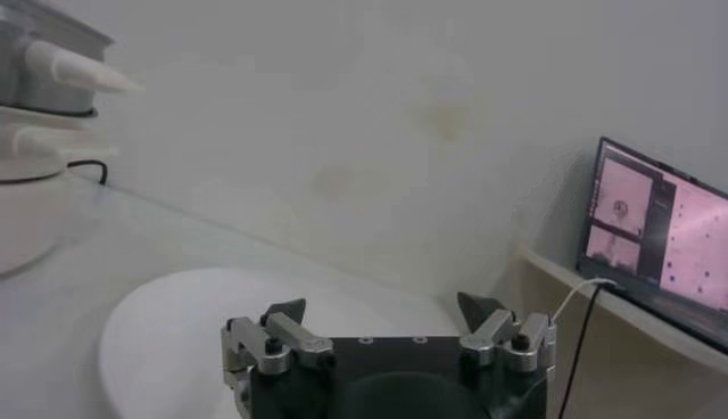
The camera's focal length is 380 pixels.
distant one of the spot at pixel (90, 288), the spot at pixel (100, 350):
The spot at pixel (90, 288)
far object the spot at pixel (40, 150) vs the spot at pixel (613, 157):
The spot at pixel (613, 157)
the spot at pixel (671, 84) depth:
72 cm
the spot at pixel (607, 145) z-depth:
70 cm
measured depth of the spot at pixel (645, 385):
75 cm
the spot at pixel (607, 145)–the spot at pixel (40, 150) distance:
83 cm
